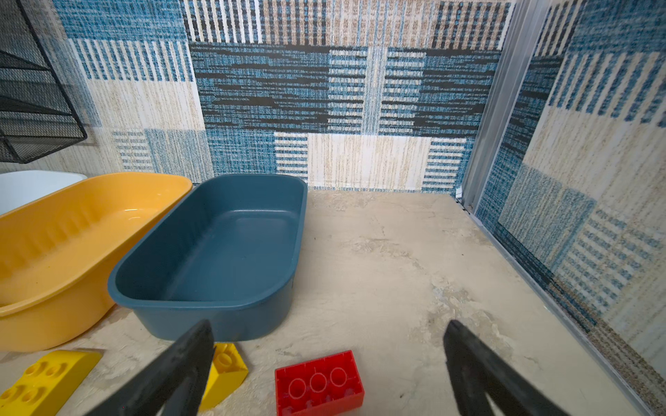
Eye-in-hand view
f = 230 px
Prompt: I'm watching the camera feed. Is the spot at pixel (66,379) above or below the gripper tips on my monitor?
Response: Below.

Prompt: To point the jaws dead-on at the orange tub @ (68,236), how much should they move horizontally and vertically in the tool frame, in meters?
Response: Left: 0.354 m and down: 0.092 m.

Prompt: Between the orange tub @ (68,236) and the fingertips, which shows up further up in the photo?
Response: The orange tub @ (68,236).

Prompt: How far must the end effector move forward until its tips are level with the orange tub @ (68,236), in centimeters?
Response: 21.0 cm.

